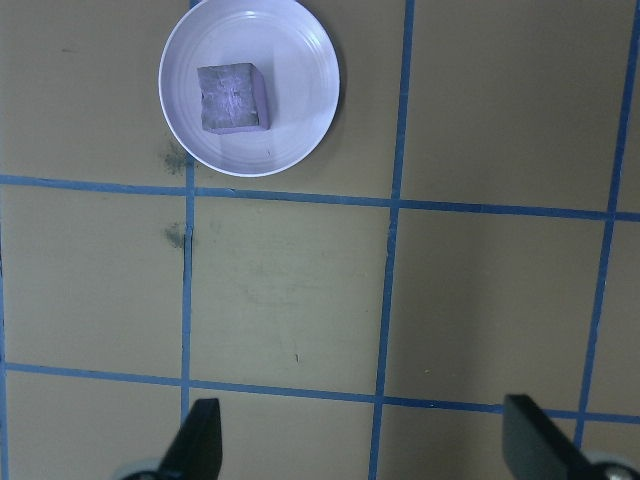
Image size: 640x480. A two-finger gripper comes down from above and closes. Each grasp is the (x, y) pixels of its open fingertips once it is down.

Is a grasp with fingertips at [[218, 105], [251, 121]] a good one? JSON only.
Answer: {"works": false, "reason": "too_narrow"}

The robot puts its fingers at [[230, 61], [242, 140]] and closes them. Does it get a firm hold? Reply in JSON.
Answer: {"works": true}

